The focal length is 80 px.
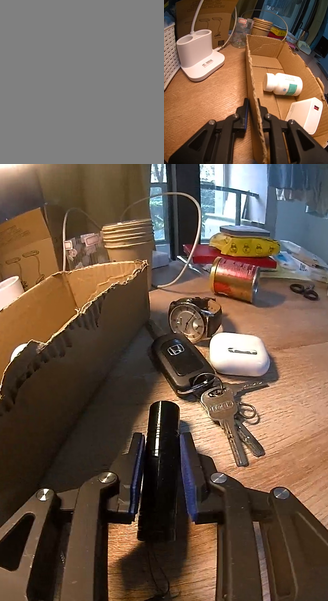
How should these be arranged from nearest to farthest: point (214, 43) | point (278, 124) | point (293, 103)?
point (278, 124) → point (293, 103) → point (214, 43)

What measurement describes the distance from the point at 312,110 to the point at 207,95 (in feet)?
0.534

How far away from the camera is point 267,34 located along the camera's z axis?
236 mm

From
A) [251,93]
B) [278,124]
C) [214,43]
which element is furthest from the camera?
[214,43]

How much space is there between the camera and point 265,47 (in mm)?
209

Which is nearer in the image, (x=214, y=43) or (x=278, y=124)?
(x=278, y=124)

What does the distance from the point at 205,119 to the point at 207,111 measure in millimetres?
14

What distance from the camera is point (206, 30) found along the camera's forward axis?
0.145 m

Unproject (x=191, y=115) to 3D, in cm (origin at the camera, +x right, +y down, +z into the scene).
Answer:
(-9.2, 5.6, 9.6)

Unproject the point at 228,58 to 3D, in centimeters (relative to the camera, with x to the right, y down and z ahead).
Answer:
(-4.7, -6.3, 19.9)

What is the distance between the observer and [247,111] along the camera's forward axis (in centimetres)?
9.1

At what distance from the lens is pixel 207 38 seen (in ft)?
0.450

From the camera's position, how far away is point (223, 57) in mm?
179

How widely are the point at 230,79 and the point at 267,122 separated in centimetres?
11.3

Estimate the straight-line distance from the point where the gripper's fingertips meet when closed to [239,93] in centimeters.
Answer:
2.7

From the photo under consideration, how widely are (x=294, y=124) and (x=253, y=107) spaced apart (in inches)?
1.95

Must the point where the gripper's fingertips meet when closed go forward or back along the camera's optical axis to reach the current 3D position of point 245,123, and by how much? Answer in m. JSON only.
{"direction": "back", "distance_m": 0.057}

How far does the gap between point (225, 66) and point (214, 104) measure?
9.6 cm

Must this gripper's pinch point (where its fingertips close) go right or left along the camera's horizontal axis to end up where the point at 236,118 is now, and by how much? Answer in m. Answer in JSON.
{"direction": "left", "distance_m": 0.018}

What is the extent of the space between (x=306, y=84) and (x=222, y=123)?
164 millimetres

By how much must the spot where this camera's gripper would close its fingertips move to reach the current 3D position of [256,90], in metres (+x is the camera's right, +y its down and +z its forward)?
(0.013, -0.017, 0.021)

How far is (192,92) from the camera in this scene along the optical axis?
0.121m

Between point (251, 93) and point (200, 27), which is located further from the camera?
point (200, 27)

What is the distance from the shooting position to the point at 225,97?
0.433ft

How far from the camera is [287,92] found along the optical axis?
0.128m

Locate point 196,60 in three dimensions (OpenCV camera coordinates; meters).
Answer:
(-0.114, -0.047, 0.145)

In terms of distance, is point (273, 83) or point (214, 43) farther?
point (214, 43)
